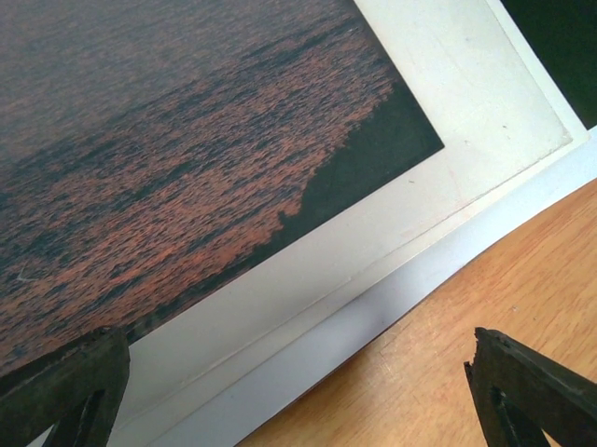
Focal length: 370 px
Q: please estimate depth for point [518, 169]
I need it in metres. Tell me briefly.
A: Roughly 0.153 metres from the viewpoint.
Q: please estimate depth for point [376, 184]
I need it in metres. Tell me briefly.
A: Roughly 0.153 metres from the viewpoint.
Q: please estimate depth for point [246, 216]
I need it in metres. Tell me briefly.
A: Roughly 0.142 metres from the viewpoint.
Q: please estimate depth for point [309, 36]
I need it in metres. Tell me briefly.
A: Roughly 0.159 metres from the viewpoint.
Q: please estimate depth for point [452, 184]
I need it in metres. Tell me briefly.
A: Roughly 0.153 metres from the viewpoint.
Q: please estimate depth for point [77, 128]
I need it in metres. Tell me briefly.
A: Roughly 0.134 metres from the viewpoint.
